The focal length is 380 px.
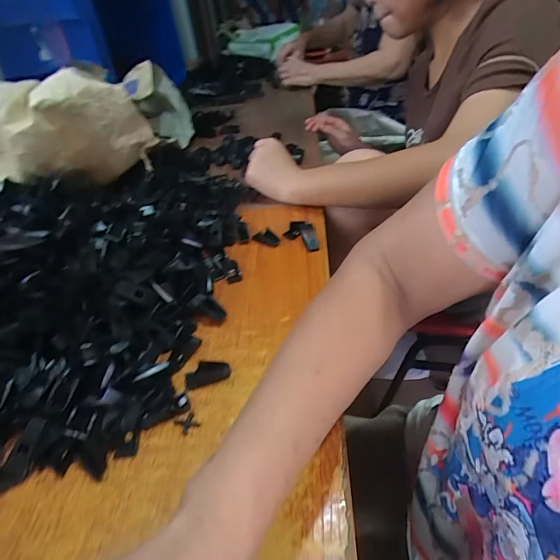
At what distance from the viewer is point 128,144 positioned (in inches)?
24.29

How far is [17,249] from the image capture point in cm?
35.7

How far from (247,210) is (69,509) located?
432 mm

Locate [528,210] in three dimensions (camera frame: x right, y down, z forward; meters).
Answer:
(0.129, -0.036, 0.198)

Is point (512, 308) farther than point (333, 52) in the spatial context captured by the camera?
No

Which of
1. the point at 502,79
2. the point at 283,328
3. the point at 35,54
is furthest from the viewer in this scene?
the point at 35,54

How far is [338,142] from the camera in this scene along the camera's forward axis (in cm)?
90.8

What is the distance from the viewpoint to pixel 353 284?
289 mm

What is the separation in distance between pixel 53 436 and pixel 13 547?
7.1cm

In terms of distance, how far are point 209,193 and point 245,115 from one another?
551mm

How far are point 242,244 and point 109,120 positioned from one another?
0.989 ft

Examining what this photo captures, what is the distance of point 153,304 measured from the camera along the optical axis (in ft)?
1.325

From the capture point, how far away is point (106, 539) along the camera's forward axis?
0.252m

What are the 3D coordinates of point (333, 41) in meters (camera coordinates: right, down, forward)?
(0.258, -1.147, 1.827)

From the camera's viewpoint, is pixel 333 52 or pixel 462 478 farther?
pixel 333 52

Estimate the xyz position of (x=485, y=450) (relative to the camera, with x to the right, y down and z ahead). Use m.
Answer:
(0.117, 0.098, 0.217)

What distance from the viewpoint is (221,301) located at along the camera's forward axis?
427 mm

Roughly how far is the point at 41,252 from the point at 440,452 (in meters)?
0.390

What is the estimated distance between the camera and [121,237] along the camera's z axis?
446mm

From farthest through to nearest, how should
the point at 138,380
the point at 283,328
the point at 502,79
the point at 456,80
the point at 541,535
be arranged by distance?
the point at 456,80 → the point at 502,79 → the point at 283,328 → the point at 138,380 → the point at 541,535

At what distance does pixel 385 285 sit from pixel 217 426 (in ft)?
0.580

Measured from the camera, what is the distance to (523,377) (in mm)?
188

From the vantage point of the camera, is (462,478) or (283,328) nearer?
(462,478)
